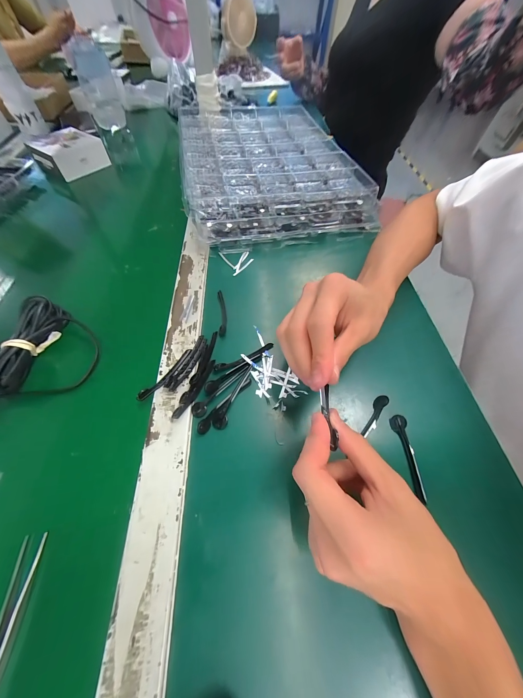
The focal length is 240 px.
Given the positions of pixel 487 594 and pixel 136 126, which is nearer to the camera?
pixel 487 594

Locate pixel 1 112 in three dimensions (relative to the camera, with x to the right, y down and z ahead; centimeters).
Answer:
(-63.6, -58.0, 59.5)

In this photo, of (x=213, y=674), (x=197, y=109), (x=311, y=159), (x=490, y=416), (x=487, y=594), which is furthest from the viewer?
(x=197, y=109)

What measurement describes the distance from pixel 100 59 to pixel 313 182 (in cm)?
64.3

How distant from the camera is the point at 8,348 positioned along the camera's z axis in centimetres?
25.1

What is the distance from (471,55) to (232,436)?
2.665 feet

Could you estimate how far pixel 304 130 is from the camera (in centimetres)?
53.2

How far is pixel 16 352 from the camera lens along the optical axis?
25.4cm

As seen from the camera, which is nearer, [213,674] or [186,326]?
[213,674]

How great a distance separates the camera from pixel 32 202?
506 millimetres

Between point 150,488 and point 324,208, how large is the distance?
0.451 meters

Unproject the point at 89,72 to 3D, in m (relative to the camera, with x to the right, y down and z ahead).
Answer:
(-0.422, -0.678, 0.595)

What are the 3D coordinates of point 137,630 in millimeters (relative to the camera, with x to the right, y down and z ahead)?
(-83, 188, 162)

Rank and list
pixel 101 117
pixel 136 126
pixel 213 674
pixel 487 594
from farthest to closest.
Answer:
1. pixel 136 126
2. pixel 101 117
3. pixel 487 594
4. pixel 213 674

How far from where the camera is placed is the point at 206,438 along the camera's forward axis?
23.1 cm

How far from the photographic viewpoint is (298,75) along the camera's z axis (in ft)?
2.294

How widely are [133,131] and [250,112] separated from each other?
488 millimetres

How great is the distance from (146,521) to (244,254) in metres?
0.346

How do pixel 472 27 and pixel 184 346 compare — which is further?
pixel 472 27

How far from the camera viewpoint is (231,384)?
25.7 centimetres

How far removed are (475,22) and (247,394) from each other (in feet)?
2.692

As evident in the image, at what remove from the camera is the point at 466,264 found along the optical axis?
326 mm

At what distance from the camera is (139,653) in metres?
0.158
